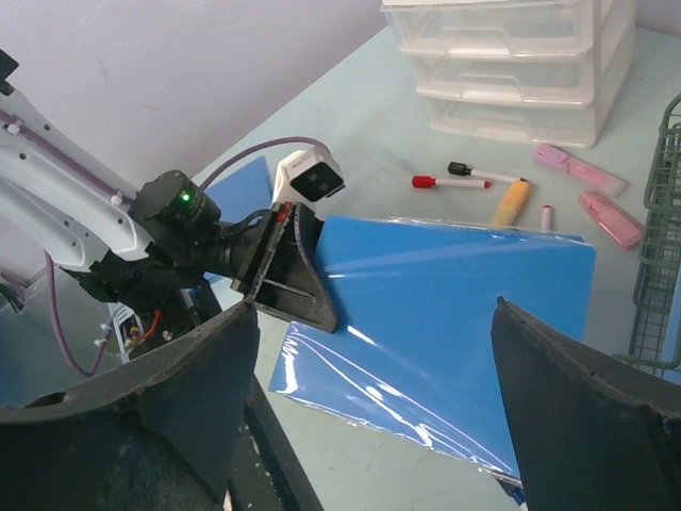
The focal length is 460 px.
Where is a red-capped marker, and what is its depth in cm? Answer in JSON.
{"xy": [424, 181], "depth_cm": 61.2}
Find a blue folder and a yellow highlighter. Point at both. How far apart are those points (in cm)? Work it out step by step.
Blue folder: at (399, 373), depth: about 33.3 cm
Yellow highlighter: at (512, 204), depth: about 53.3 cm
Difference in the image plane: about 20.1 cm
Depth difference = 53.3 - 33.3 = 20.0 cm
Straight-line distance = sqrt(difference in the image plane^2 + depth difference^2) = sqrt(20.1^2 + 20.0^2) = 28.4 cm
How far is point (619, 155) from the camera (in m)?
0.534
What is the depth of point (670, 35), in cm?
60.7
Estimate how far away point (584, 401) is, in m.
0.083
